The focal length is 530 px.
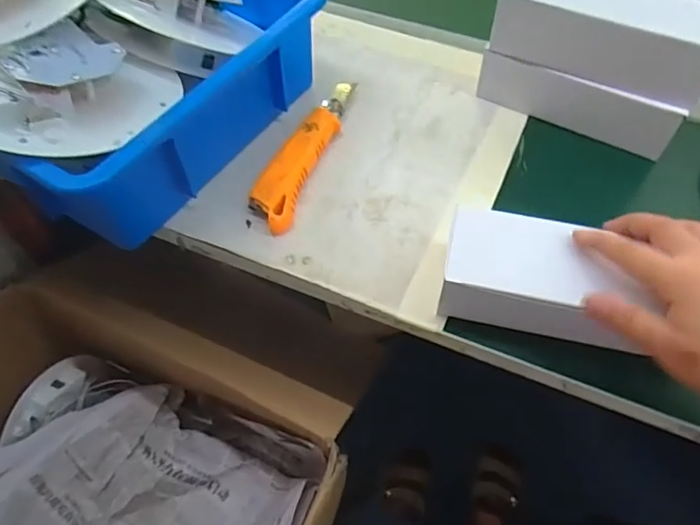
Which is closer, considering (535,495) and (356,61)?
(356,61)

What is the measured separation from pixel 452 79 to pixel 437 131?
0.243 feet

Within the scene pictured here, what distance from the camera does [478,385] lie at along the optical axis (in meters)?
1.05

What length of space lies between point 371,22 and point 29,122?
365mm

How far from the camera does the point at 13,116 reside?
0.34m

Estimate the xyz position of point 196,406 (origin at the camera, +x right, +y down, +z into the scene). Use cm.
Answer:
(-17.0, 16.0, 60.1)

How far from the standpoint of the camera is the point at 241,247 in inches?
16.15

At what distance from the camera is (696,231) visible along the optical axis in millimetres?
310

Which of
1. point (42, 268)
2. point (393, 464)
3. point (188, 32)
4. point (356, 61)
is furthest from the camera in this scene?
point (393, 464)

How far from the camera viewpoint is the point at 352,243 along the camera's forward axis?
1.361 ft

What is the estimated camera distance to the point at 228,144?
432 mm

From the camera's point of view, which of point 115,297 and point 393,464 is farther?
point 393,464

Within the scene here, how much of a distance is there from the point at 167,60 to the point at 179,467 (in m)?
0.40

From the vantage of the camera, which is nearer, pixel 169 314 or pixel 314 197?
pixel 314 197

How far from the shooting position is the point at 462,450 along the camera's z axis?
1.04 metres

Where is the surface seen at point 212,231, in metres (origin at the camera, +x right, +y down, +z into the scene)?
(-0.106, -0.024, 0.420)

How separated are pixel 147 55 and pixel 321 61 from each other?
6.83 inches

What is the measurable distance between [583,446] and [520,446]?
0.399ft

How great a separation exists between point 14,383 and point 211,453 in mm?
239

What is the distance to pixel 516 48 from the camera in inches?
17.51

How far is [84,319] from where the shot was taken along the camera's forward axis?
0.54m

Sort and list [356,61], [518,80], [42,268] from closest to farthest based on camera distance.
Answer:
[518,80] < [356,61] < [42,268]

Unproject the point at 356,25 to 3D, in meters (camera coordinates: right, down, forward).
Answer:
(0.007, -0.248, 0.558)
